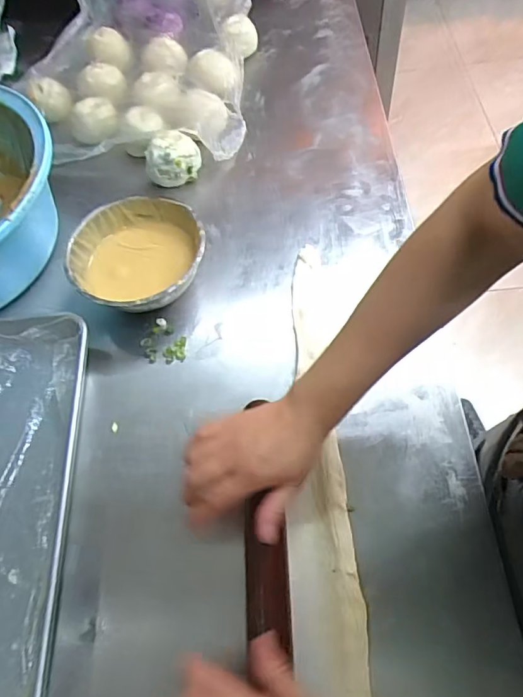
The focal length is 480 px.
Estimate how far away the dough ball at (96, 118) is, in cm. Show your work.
Opposite edges: (93, 97), (93, 145)
Real size ≈ 7.7 cm
Apparent size = 145 - 97 = 48 px
Depth = focal length * real size / apparent size = 480 * 7.7 / 48 = 77.0 cm
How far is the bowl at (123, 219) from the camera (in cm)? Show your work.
Opposite edges: (65, 252), (204, 252)
Real size ≈ 17.5 cm
Apparent size = 204 - 65 = 139 px
Depth = focal length * real size / apparent size = 480 * 17.5 / 139 = 60.4 cm
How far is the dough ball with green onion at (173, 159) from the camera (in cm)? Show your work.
Opposite edges: (173, 130), (173, 188)
Real size ≈ 8.6 cm
Apparent size = 188 - 130 = 58 px
Depth = focal length * real size / apparent size = 480 * 8.6 / 58 = 71.2 cm
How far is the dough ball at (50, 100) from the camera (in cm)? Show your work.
Opposite edges: (34, 78), (64, 119)
Real size ≈ 8.7 cm
Apparent size = sqrt((64 - 34)^2 + (119 - 78)^2) = 51 px
Depth = focal length * real size / apparent size = 480 * 8.7 / 51 = 81.9 cm
